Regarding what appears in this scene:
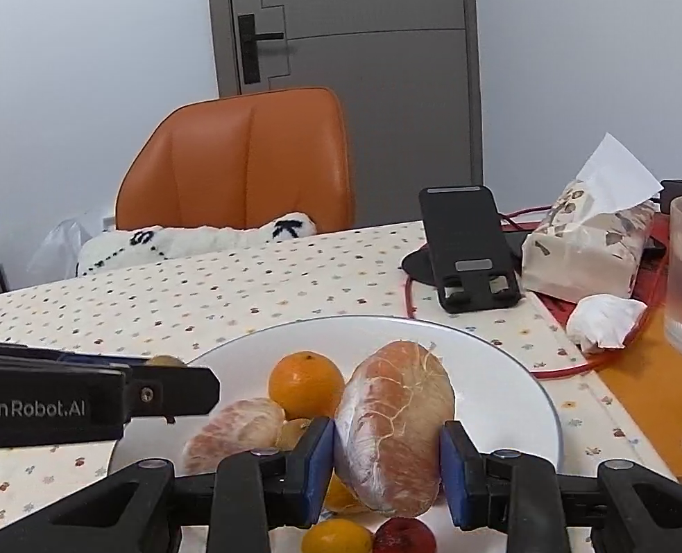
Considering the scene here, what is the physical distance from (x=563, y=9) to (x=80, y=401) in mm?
1309

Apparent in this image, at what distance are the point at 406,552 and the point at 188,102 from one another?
5.627 ft

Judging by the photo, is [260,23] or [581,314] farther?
[260,23]

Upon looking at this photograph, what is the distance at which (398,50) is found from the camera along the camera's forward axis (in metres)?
1.639

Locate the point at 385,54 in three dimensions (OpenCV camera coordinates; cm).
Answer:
(13.7, -75.4, 163.9)

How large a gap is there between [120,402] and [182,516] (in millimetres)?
46

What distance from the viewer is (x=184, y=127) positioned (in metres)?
0.906

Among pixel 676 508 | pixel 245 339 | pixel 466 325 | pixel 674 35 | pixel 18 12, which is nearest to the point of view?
pixel 676 508

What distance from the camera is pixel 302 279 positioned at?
0.468m

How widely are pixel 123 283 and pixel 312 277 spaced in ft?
0.729

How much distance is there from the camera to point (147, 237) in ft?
2.736

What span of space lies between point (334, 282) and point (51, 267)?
142.1 centimetres

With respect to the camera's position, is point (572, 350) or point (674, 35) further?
point (674, 35)

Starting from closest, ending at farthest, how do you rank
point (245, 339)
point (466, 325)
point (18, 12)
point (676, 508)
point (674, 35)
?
point (676, 508)
point (245, 339)
point (466, 325)
point (674, 35)
point (18, 12)

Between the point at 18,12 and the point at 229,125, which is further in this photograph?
the point at 18,12

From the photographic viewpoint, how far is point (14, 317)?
0.489 meters

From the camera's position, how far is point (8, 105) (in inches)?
60.24

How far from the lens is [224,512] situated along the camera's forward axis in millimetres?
73

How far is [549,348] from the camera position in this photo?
12.58 inches

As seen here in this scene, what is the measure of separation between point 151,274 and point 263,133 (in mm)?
404

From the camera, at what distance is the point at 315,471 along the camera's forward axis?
0.346ft

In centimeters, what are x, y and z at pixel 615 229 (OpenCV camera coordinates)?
(20.7, -3.9, 35.4)

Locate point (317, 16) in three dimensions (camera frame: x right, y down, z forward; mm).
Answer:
(-94, -864, 1568)
